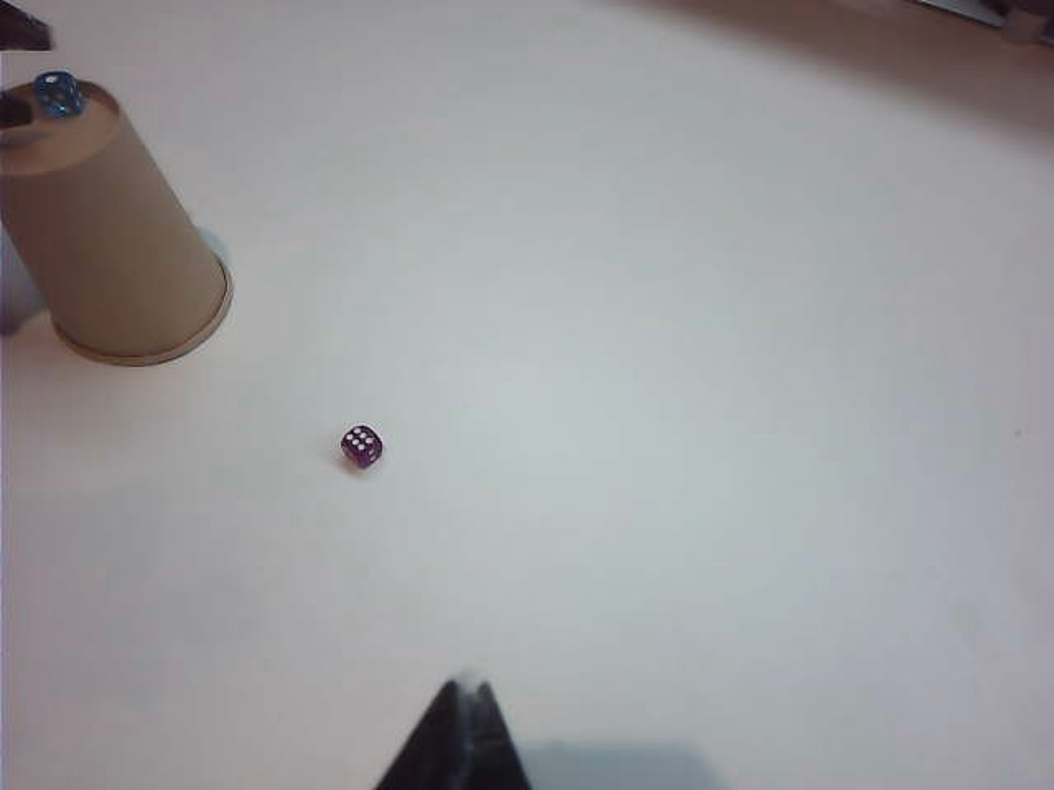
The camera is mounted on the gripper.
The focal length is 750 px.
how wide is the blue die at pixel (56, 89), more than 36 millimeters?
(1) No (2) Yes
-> 1
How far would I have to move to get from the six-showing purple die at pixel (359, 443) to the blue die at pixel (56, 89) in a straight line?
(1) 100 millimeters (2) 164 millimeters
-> 2
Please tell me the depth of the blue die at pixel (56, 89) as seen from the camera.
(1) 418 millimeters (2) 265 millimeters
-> 2
